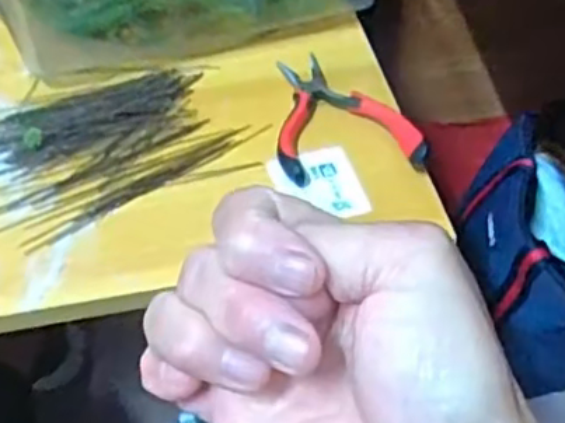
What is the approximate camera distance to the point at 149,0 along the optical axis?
56.2cm

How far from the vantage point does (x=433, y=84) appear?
1134mm

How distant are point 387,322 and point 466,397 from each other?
2.6cm

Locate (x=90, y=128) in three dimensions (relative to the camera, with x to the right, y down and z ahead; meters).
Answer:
(-0.124, -0.054, 0.521)

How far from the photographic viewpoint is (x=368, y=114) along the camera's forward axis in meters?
0.513

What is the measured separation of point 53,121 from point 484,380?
40.2 centimetres

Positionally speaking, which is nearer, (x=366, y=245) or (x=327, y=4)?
(x=366, y=245)

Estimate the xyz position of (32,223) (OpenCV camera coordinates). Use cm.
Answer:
(-14.6, 0.7, 47.3)

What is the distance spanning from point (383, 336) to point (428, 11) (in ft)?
3.120

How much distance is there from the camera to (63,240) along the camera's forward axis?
461 mm

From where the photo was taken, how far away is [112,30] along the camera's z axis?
591 millimetres

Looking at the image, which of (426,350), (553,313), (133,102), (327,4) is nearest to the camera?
(426,350)

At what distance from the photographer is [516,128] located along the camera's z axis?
90.2 cm

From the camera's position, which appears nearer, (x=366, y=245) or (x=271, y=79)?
(x=366, y=245)

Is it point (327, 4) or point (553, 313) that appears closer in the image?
point (327, 4)

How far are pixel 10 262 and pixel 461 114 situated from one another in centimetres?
85.9

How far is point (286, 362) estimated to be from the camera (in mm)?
203

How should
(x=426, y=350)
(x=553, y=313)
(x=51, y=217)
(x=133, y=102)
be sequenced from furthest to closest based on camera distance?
(x=553, y=313) > (x=133, y=102) > (x=51, y=217) > (x=426, y=350)

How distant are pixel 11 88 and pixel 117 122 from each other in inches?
3.54

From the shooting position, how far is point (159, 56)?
0.573 metres

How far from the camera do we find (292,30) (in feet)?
1.948

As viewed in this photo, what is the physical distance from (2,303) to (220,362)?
0.261 meters

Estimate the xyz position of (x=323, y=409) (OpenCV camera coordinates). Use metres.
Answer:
(0.011, 0.056, 0.222)
